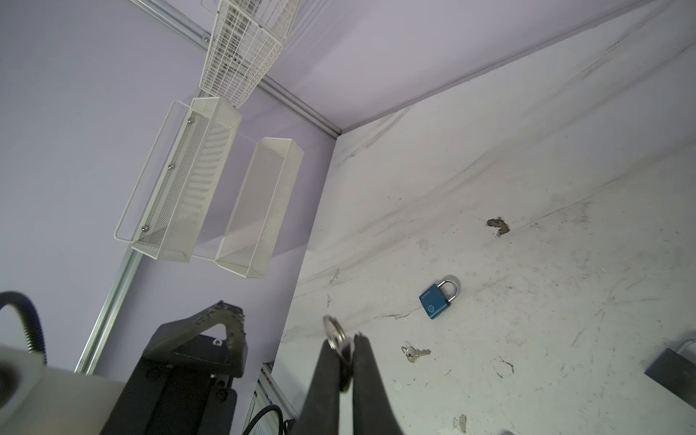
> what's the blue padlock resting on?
The blue padlock is lying on a white marble-patterned surface.
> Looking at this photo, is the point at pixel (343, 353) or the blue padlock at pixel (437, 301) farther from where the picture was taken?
blue padlock
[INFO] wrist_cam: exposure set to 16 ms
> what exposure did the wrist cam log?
16 ms
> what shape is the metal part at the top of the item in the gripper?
It's a round ring or loop.
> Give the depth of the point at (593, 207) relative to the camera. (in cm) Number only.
27.9
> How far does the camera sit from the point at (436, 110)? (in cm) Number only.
51.5
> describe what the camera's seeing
A gripper holds a small metal item with a ring over a white marbled surface with padlocks and a key on it, with white wire baskets mounted on a pale wall behind.
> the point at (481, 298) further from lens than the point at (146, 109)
No
